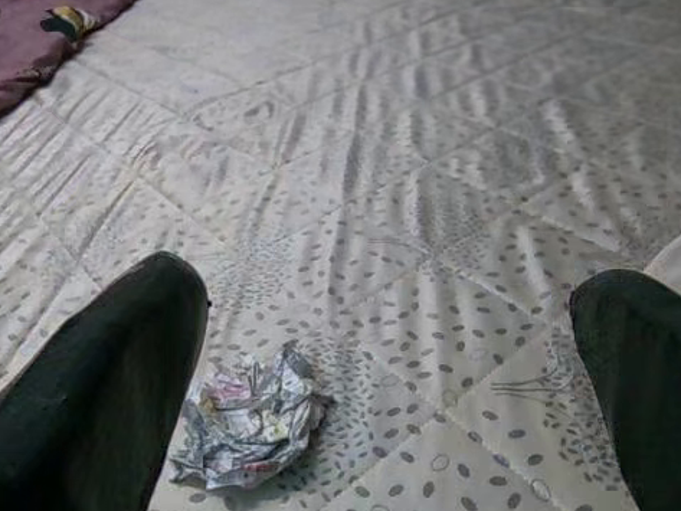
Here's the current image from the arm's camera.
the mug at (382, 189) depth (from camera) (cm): not in view
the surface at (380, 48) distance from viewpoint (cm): 77.2
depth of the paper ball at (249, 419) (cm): 31.2
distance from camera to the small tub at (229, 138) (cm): no small tub visible
